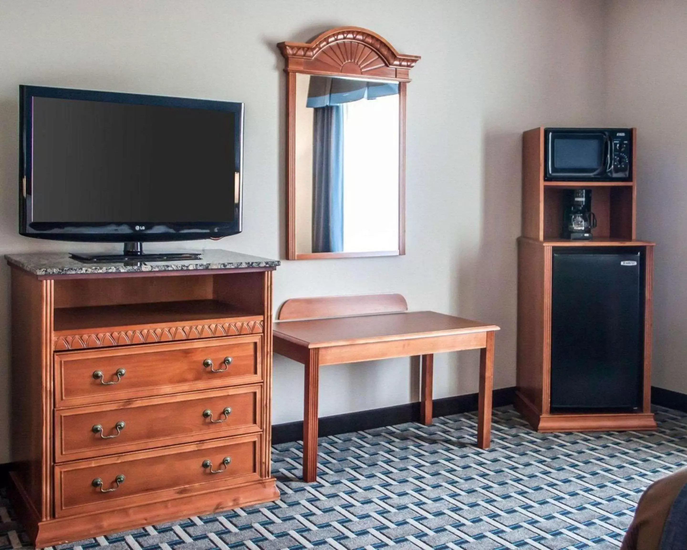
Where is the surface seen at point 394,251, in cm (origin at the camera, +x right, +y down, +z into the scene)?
(23, -10, 332)

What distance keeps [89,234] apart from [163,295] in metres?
0.41

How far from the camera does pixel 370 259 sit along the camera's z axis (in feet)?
10.8

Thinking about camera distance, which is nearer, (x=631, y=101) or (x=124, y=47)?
(x=124, y=47)

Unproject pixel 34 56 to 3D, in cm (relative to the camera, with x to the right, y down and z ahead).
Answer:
(-103, -73, 252)

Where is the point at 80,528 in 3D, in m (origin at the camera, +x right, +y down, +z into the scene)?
(-0.78, 0.75, 2.23)

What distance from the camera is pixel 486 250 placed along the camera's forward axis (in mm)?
3619

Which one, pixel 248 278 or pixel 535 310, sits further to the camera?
pixel 535 310

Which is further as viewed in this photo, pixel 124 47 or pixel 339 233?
pixel 339 233

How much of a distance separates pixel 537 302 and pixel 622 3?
1645 mm

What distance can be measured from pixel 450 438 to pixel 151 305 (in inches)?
55.1

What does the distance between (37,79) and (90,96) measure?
0.26m

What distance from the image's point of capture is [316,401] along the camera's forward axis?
8.80ft

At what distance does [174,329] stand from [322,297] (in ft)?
3.03

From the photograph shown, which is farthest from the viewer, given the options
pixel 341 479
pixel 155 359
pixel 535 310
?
pixel 535 310

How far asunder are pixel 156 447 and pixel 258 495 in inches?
16.0

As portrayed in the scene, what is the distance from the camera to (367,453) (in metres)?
3.03

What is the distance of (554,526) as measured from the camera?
236 centimetres

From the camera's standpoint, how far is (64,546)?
218 cm

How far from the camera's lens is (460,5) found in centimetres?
345

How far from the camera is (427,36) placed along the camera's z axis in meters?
3.37

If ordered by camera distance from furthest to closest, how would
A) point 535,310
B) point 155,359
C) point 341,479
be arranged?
point 535,310 → point 341,479 → point 155,359

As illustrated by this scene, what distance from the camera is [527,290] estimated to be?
140 inches
